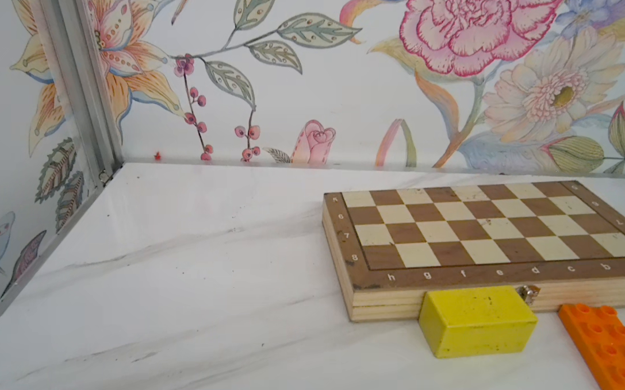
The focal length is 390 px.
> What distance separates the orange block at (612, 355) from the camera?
26.0 cm
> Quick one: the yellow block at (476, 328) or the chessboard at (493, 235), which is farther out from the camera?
the chessboard
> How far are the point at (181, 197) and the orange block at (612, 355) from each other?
36.8 cm
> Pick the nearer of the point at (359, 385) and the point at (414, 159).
the point at (359, 385)
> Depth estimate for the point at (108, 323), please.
26.5 cm
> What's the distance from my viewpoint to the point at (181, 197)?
40.5 cm
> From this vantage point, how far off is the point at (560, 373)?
26.1 cm
